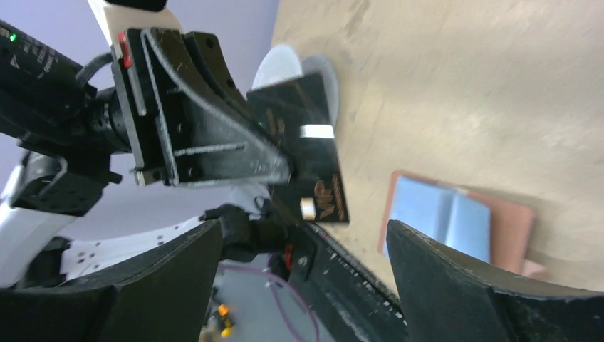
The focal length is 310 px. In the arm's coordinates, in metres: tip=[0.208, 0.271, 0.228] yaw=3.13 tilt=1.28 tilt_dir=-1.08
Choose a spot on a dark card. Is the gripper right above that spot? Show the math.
Dark card: at (320, 172)
Spot straight below the gripper: (509, 231)
Error right in the image ~ -0.012 m
Error up in the image ~ 0.032 m
Image right, in the arm's axes = (cos(yaw), sin(yaw)) = (cos(3.13), sin(3.13)) = (-1.000, 0.012)
Image up, in the arm's axes = (-sin(yaw), cos(yaw)) = (-0.012, -1.000)
Move = error right * image right + error up * image up = -0.012 * (-1.000, 0.012) + 0.032 * (-0.012, -1.000) = (0.012, -0.032) m
Goal = tip + move = (0.208, 0.271) + (0.012, -0.032) = (0.220, 0.239) m
Distance to move = sqrt(0.012**2 + (-0.032)**2) = 0.034 m
Lined up (within 0.02 m)? 0.034 >= 0.02, so no
